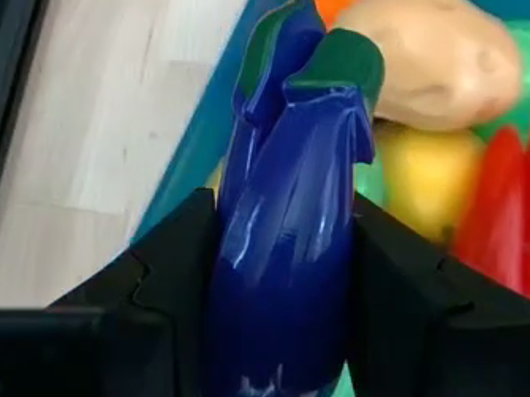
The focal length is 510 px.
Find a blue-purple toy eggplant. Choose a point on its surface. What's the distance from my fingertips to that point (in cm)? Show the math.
Where the fingertips would meet: pixel (270, 212), depth ≈ 11.0 cm
Blue-purple toy eggplant: pixel (276, 323), depth ≈ 7.8 cm
Forward = object depth - fingertip depth = 7.8 - 11.0 = -3.2 cm
Right of the fingertips ≈ -0.2 cm
Down from the fingertips ≈ 1.2 cm
Straight-line distance = √(forward² + right² + down²) = √((-3.2)² + (-0.2)² + 1.2²) = 3.4 cm
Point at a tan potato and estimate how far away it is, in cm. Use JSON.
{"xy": [445, 43], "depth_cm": 13.5}
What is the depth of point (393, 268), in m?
0.070
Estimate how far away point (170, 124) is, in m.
0.201
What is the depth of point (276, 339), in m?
0.078
